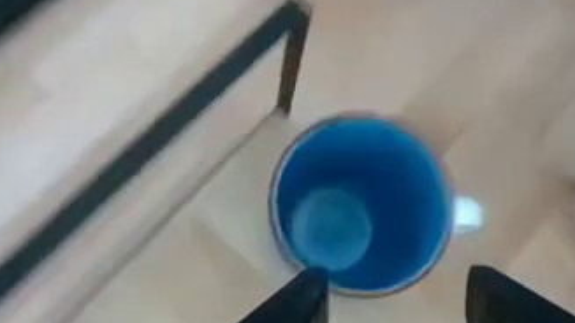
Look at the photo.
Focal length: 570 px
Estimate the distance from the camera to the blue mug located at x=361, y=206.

I'd estimate 33.8 centimetres.

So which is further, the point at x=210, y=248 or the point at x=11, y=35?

the point at x=11, y=35

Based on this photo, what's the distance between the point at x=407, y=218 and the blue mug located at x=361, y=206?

Estimated: 5.0 centimetres.

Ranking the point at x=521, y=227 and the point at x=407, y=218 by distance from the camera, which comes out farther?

The point at x=521, y=227.

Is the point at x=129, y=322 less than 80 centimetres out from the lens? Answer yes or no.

Yes

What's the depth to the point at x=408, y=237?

Its depth is about 28.6 centimetres.

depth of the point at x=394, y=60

I'd say 45.4 centimetres.

